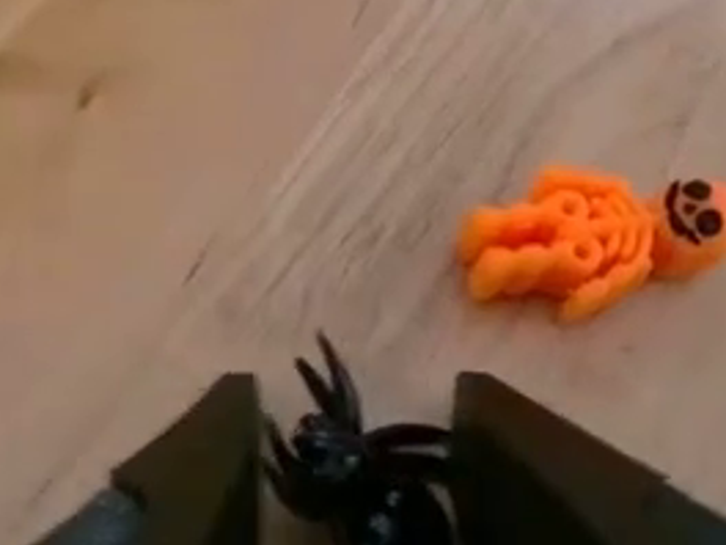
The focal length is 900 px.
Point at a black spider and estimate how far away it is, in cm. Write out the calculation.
Pixel: (369, 505)
Edges: (333, 535), (448, 433)
Apparent size = √((448 - 333)² + (535 - 433)²) = 154 px
Physical size ≈ 1.5 cm
Distance from the camera = focal length · physical size / apparent size = 900 · 1.5 / 154 = 8.8 cm
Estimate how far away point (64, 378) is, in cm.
8.8
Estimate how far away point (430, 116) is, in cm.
10.2
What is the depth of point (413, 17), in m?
0.107
